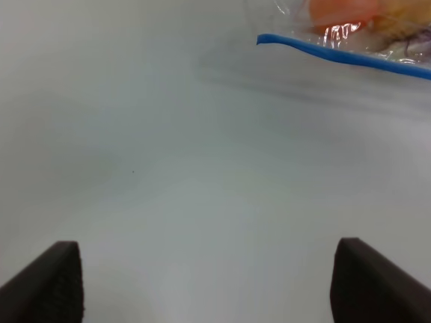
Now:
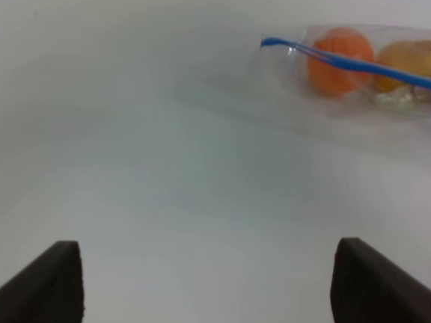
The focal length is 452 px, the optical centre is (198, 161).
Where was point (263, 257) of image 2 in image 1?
[267, 205]
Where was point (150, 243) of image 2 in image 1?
[148, 189]
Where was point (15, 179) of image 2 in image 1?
[7, 123]
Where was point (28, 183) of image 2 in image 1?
[21, 128]
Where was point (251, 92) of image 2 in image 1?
[253, 47]
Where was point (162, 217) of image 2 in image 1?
[161, 164]
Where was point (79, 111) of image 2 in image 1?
[76, 60]
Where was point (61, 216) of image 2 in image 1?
[55, 160]
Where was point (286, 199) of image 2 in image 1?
[291, 149]
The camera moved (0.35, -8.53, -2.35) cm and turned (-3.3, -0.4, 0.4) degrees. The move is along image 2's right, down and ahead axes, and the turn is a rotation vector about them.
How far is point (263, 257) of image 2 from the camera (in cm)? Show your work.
Same point in image 1: (267, 205)
Lens distortion: small
Corrected for the turn = (267, 205) rotated by (3.3, 0.4, -0.4) degrees = (270, 178)
Shift in y = 178 - 257 = -79 px
Pixels from centre = 178 - 161 = 17 px
Depth = (focal length * move down - pixels from centre * move ahead) / shift = (452 * (-8.53) - 17 * (-2.35)) / (-79) = (-3855.56 - (-39.95)) / (-79) = -3815.61 / (-79) = 48.3 cm
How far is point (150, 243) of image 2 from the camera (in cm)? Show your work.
Same point in image 1: (148, 189)
Lens distortion: small
Corrected for the turn = (148, 189) rotated by (3.3, 0.4, -0.4) degrees = (151, 163)
Shift in y = 163 - 243 = -80 px
Pixels from centre = 163 - 161 = 2 px
Depth = (focal length * move down - pixels from centre * move ahead) / shift = (452 * (-8.53) - 2 * (-2.35)) / (-80) = (-3855.56 - (-4.7)) / (-80) = -3850.86 / (-80) = 48.1 cm
